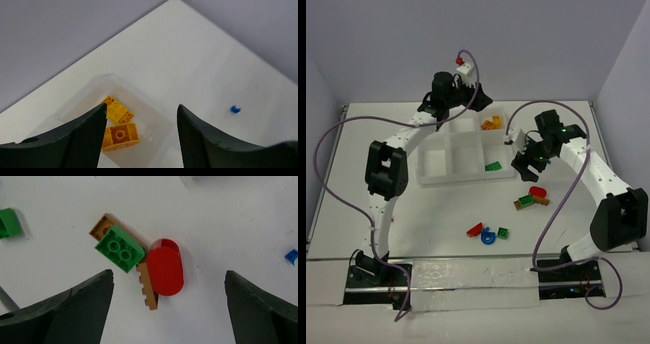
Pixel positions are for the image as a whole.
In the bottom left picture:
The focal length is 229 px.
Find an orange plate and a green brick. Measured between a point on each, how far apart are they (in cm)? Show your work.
Orange plate: at (145, 285), depth: about 27.0 cm
Green brick: at (120, 249), depth: about 25.8 cm
Difference across the image: about 5.1 cm
Depth difference = 27.0 - 25.8 = 1.2 cm
Distance = sqrt(difference across the image^2 + depth difference^2) = sqrt(5.1^2 + 1.2^2) = 5.2 cm
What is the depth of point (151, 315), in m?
0.323
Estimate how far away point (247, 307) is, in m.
0.101
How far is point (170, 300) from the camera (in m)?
0.314
